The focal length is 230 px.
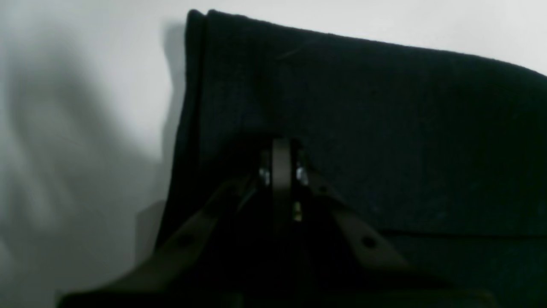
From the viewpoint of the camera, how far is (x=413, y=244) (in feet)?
0.425

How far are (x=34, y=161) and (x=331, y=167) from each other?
0.165 meters

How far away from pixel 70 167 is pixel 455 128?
0.222 m

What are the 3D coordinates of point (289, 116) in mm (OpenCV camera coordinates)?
(6, -21, 125)

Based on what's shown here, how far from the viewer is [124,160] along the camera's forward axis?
5.07 inches

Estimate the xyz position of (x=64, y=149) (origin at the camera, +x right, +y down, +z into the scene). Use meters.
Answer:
(-0.118, -0.004, 0.127)

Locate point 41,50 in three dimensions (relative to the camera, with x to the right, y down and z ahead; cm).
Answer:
(-12.8, -5.7, 12.3)

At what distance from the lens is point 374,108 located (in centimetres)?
13.2

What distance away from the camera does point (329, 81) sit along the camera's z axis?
5.13 inches

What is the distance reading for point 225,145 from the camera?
119 mm

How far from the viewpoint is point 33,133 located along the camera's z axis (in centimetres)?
12.6

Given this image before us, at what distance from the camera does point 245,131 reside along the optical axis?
0.398ft

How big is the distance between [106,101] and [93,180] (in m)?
0.045

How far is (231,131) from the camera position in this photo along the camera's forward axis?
0.394 ft

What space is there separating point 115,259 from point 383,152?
16.1cm

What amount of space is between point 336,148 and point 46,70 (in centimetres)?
16.4

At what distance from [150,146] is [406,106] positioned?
147mm

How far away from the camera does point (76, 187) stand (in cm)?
12.8
